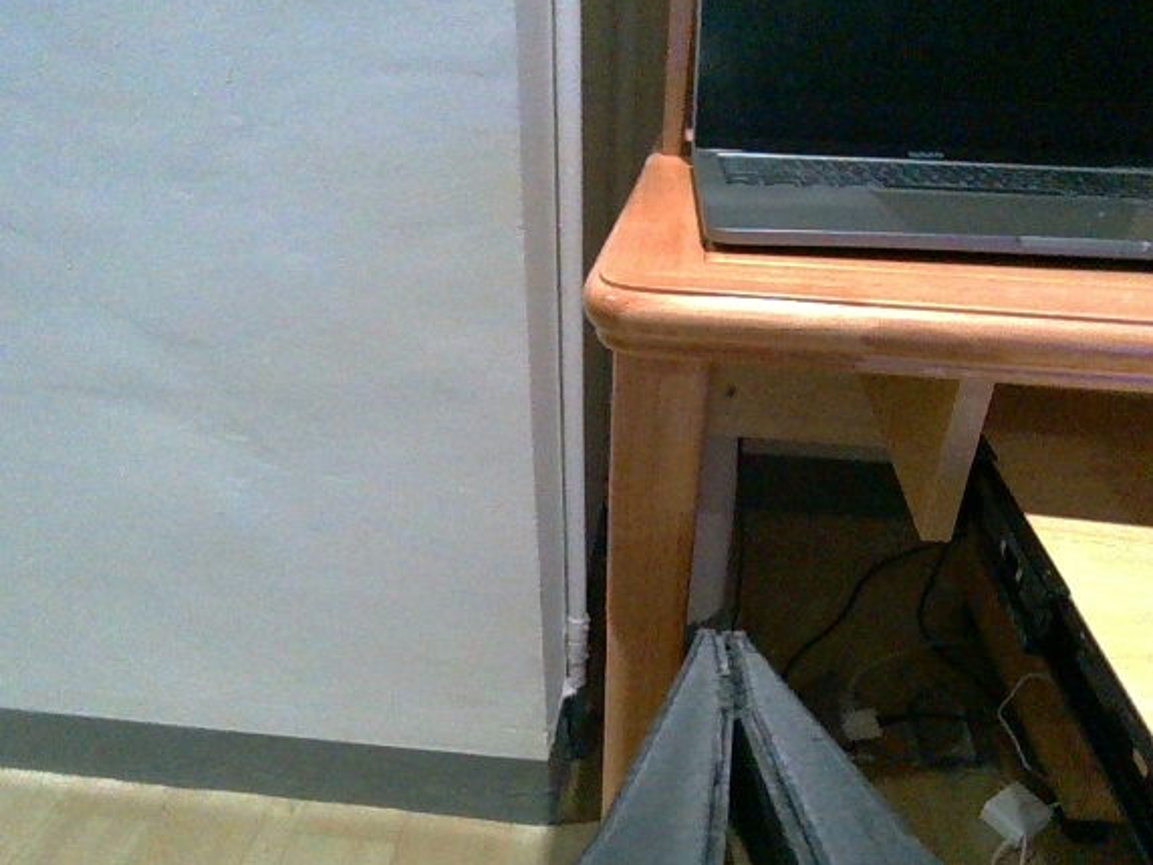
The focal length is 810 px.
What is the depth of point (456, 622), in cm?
79.3
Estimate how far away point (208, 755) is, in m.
0.934
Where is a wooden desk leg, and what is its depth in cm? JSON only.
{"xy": [660, 394], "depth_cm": 32.4}
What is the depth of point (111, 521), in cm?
74.5
